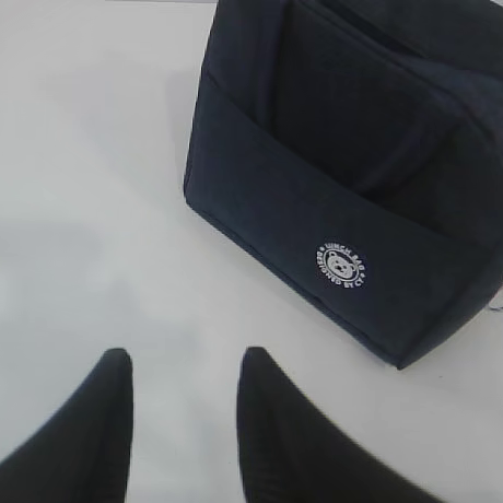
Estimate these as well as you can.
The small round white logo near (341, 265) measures 0.03 metres across.
